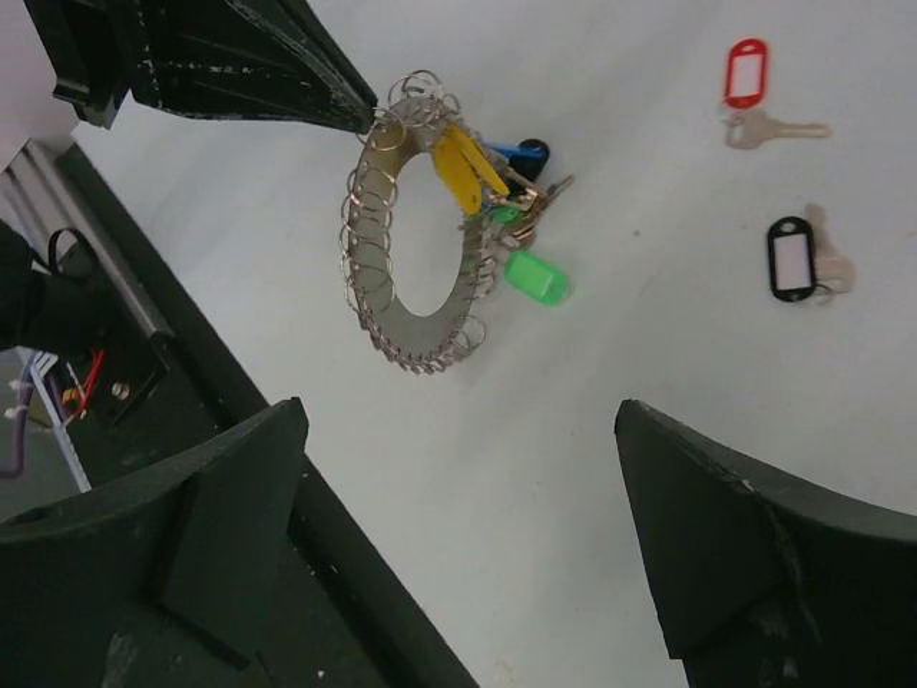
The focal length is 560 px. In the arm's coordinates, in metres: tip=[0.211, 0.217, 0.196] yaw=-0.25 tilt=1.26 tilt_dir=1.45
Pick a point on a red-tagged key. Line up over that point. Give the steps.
Red-tagged key: pixel (747, 68)
Where the gripper would land: (587, 483)
Gap right in the picture ~ 0.117 m
Gap up in the picture ~ 0.236 m
Picture right, in the arm's axes = (cos(yaw), sin(yaw)) = (cos(-0.25), sin(-0.25)) = (0.969, -0.247)
Picture up, in the arm's axes = (-sin(yaw), cos(yaw)) = (0.247, 0.969)
Move = gap right * picture right + gap up * picture up = 0.117 * (0.969, -0.247) + 0.236 * (0.247, 0.969) = (0.172, 0.200) m
Target = tip + move = (0.211, 0.217) + (0.172, 0.200) = (0.383, 0.417) m
Distance to move = sqrt(0.172**2 + 0.200**2) = 0.264 m
Lined up before the move (within 0.02 m)? 0.264 >= 0.02, so no
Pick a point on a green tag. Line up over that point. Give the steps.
Green tag: pixel (530, 273)
Where the gripper would land: (587, 483)
Gap right in the picture ~ -0.021 m
Gap up in the picture ~ 0.124 m
Picture right, in the arm's axes = (cos(yaw), sin(yaw)) = (cos(-0.25), sin(-0.25)) = (0.969, -0.247)
Picture up, in the arm's axes = (-sin(yaw), cos(yaw)) = (0.247, 0.969)
Move = gap right * picture right + gap up * picture up = -0.021 * (0.969, -0.247) + 0.124 * (0.247, 0.969) = (0.010, 0.125) m
Target = tip + move = (0.211, 0.217) + (0.010, 0.125) = (0.221, 0.342) m
Distance to move = sqrt(0.010**2 + 0.125**2) = 0.125 m
Lined up before the move (within 0.02 m)? 0.125 >= 0.02, so no
